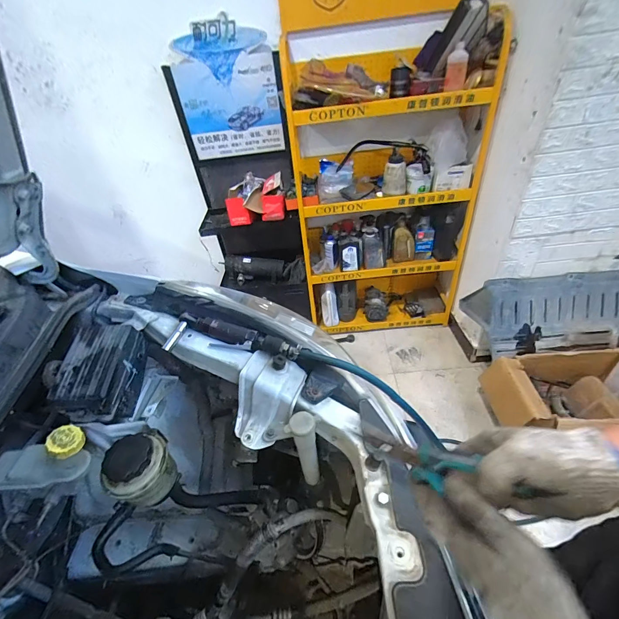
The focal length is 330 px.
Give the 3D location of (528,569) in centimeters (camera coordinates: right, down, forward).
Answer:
(17.2, 20.4, 25.8)

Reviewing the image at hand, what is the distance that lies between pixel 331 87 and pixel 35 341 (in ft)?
4.086

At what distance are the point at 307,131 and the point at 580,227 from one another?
124.8 centimetres

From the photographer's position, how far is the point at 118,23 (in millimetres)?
1327

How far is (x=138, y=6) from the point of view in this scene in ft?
4.303

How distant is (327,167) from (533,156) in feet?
2.902

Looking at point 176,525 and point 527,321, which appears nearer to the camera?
point 176,525

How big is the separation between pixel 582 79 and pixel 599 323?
1.022m

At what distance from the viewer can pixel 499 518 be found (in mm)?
293

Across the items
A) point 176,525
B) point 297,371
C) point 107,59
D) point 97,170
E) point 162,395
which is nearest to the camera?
point 297,371

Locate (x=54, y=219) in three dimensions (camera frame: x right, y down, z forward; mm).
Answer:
(-1332, -471, 1711)

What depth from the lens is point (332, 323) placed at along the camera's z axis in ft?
6.744

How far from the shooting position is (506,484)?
293 millimetres

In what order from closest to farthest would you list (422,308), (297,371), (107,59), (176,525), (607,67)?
1. (297,371)
2. (176,525)
3. (607,67)
4. (107,59)
5. (422,308)

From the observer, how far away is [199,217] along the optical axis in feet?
6.247

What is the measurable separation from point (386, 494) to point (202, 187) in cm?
169.4

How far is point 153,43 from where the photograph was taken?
1.380 meters

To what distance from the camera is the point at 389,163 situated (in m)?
1.451

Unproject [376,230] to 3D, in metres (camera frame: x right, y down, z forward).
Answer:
(0.351, -0.412, 1.705)

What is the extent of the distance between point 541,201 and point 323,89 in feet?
3.071

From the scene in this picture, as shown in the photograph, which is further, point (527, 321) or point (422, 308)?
point (422, 308)

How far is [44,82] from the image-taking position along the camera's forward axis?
141.9 cm

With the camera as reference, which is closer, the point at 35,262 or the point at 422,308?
the point at 35,262
